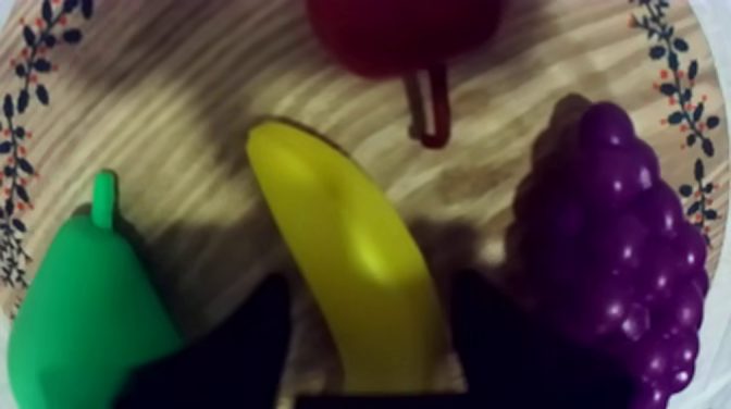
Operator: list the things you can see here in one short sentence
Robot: a green pear, a yellow banana, purple grapes, part of a red fruit with a stem, a round wood-patterned plate and the dark gripper.
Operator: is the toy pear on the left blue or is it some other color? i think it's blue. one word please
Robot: green
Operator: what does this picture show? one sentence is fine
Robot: a dark gripper reaches over some shiny toy fruit laid out on a round, wood-patterned surface with a leafy border.
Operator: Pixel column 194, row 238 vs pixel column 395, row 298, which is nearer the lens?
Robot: pixel column 395, row 298
